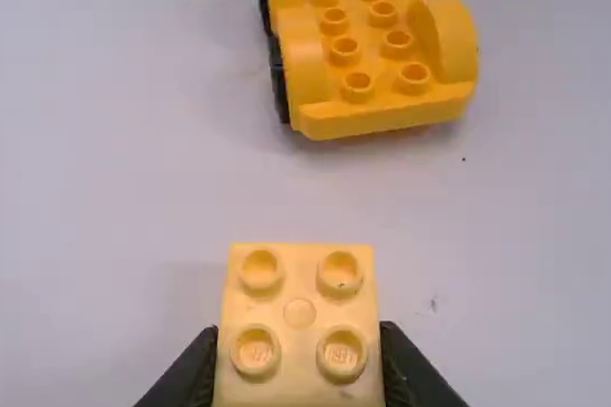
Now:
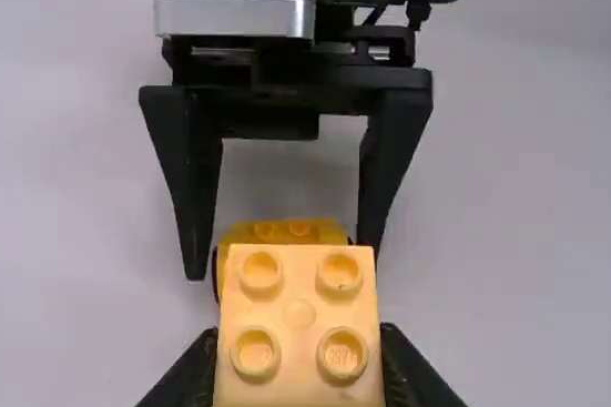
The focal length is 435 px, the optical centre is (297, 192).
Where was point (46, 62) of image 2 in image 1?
out of view
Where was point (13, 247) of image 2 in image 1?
[9, 25]
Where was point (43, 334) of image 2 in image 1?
[60, 88]
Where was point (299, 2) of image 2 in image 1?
out of view
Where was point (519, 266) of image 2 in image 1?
out of view
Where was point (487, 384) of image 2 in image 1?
[589, 73]
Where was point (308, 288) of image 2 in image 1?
moved
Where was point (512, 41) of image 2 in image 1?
out of view
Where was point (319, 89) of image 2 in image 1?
out of view
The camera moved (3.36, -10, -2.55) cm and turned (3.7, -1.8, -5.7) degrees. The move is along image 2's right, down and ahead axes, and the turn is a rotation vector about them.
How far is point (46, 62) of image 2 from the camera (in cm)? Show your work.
Same point in image 1: out of view, so can't triangulate
Depth by eye ≈ 31.8 cm
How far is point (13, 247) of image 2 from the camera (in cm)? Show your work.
Same point in image 1: (9, 25)
Lens distortion: small
With the camera's turn undone = (9, 25) rotated by (-3.7, 1.8, 5.7) degrees = (50, 34)
Parallax in y = 34 - 247 = -213 px
Pixels from centre = 34 - 192 = -158 px
Depth = (focal length × move down - pixels from centre × move ahead) / parallax = (435 × (-10) - (-158) × (-2.55)) / (-213) = (-4350 - 402.9) / (-213) = -4752.9 / (-213) = 22.3 cm
